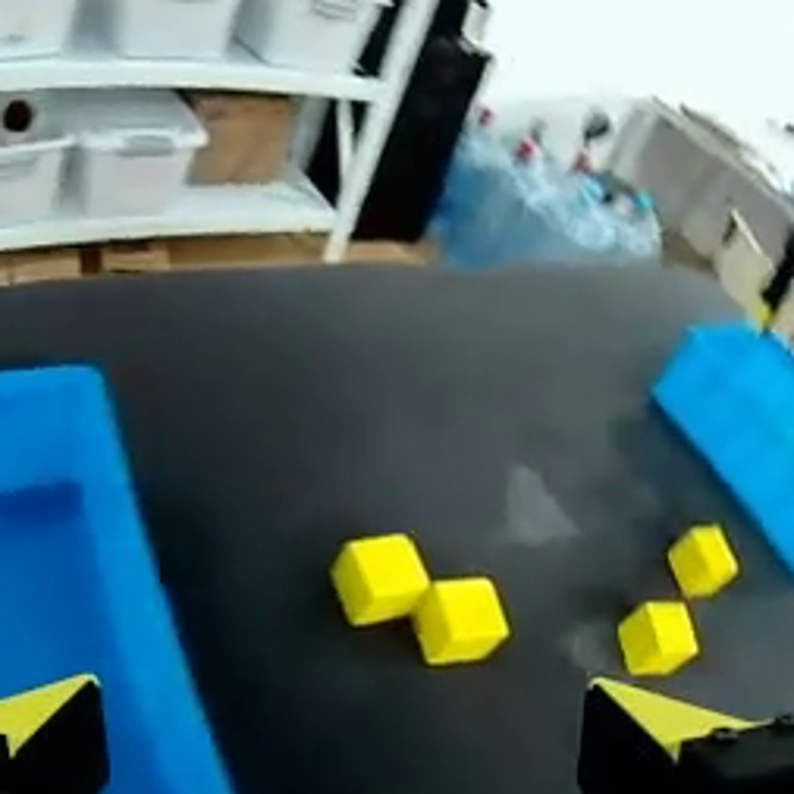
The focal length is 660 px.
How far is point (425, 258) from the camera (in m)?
1.99
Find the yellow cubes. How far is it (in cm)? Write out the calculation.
Location: (459, 616)
Opposite edges: (415, 621), (506, 621)
Span in the image = 506 - 415 = 91 px
Real span: about 4.4 cm
Distance from the camera = focal length * real span / span in the image = 660 * 4.4 / 91 = 31.9 cm
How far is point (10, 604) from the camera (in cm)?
26.3
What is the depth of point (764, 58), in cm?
236.7
